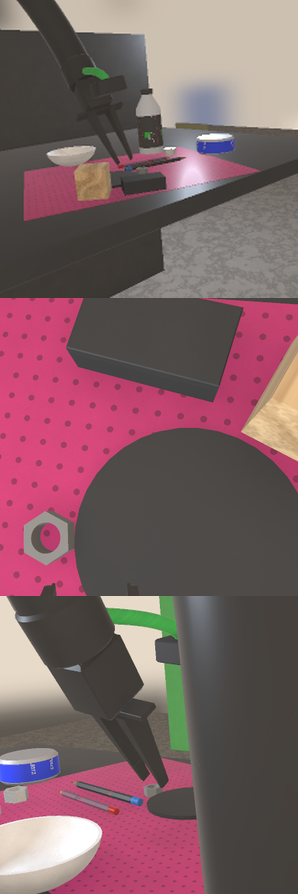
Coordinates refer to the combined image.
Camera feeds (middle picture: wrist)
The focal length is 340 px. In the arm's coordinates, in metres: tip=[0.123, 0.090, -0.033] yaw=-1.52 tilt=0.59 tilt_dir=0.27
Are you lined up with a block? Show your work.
Block: pixel (156, 342)
Going straight down, the gripper lands at: (103, 582)
Gap right in the picture ≈ 0.024 m
Gap up in the picture ≈ 0.097 m
Picture right, in the arm's axes = (cos(yaw), sin(yaw)) = (cos(-1.52), sin(-1.52)) = (0.051, -0.999)
Picture up, in the arm's axes = (-sin(yaw), cos(yaw)) = (0.999, 0.051)
Move = gap right × picture right + gap up × picture up = 0.024 × (0.051, -0.999) + 0.097 × (0.999, 0.051) = (0.098, -0.019) m
Target = tip + move = (0.123, 0.090) + (0.098, -0.019) = (0.221, 0.071) m
Distance to move = √(0.098² + (-0.019)²) = 0.100 m
Lined up (within 0.02 m)? 0.100 ≥ 0.02, so no
